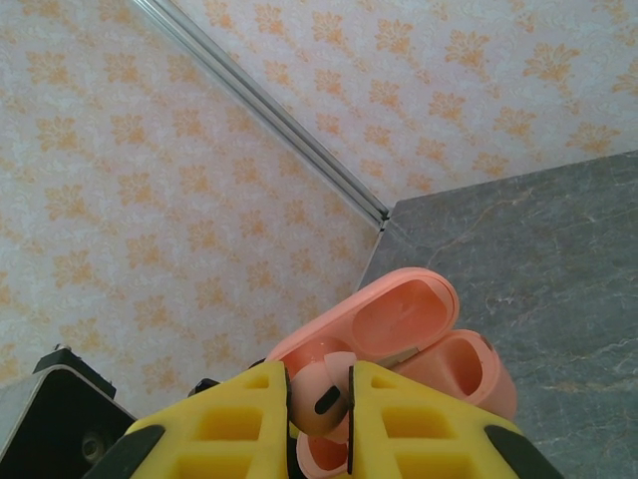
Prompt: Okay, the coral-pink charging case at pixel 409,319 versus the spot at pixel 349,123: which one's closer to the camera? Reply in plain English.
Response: Of the coral-pink charging case at pixel 409,319 and the spot at pixel 349,123, the camera is closer to the coral-pink charging case at pixel 409,319.

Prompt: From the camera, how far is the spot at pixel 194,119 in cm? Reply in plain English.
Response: As far as I can tell, the spot at pixel 194,119 is 65.7 centimetres from the camera.

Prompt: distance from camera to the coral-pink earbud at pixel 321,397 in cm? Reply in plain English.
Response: The range from the camera to the coral-pink earbud at pixel 321,397 is 8.9 centimetres.

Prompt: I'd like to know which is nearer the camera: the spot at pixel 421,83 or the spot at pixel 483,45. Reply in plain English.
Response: Looking at the spot at pixel 421,83 and the spot at pixel 483,45, the camera sits closer to the spot at pixel 483,45.

